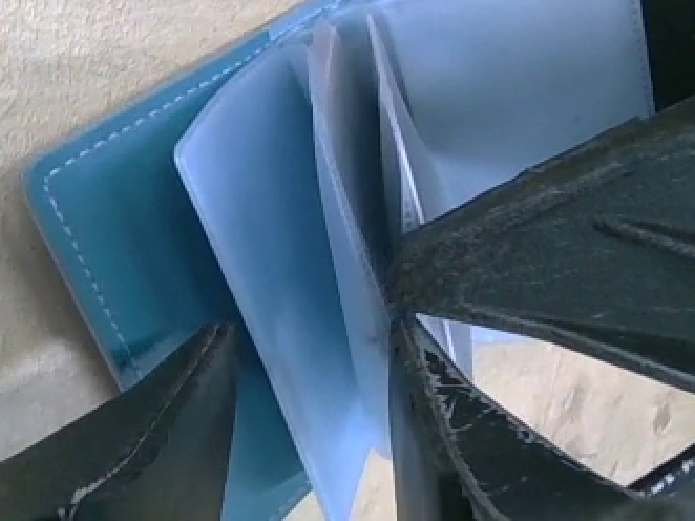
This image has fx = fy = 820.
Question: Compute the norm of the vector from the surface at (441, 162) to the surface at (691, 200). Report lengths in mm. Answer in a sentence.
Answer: Measured point to point, the surface at (441, 162) and the surface at (691, 200) are 65 millimetres apart.

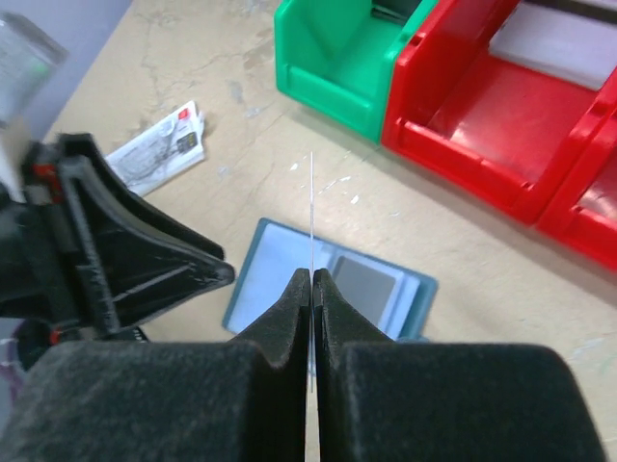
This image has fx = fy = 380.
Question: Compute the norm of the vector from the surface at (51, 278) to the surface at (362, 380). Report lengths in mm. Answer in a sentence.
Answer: Measured point to point, the surface at (51, 278) and the surface at (362, 380) are 205 millimetres apart.

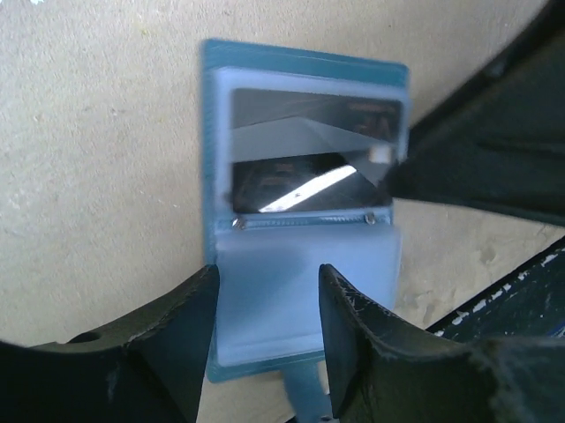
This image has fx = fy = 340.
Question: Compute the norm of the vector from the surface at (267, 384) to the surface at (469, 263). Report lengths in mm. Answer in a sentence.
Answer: Measured point to point, the surface at (267, 384) and the surface at (469, 263) are 149 millimetres apart.

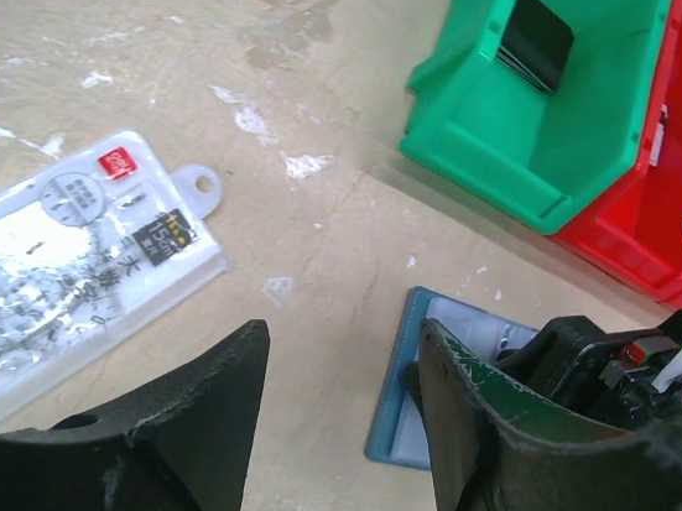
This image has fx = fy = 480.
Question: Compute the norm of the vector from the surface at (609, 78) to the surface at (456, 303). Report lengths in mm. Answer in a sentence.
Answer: Measured point to point, the surface at (609, 78) and the surface at (456, 303) are 177 millimetres apart.

